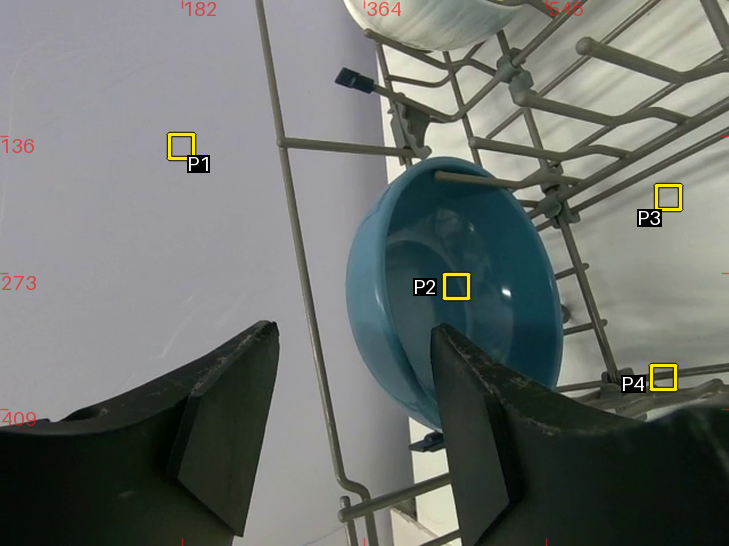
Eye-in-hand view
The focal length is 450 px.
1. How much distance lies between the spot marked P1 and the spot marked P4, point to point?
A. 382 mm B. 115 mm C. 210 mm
A
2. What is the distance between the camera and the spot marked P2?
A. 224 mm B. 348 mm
A
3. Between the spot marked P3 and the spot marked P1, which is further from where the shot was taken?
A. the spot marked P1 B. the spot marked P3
A
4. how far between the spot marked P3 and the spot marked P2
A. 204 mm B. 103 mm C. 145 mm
B
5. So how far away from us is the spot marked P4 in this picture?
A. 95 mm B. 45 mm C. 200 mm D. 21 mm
C
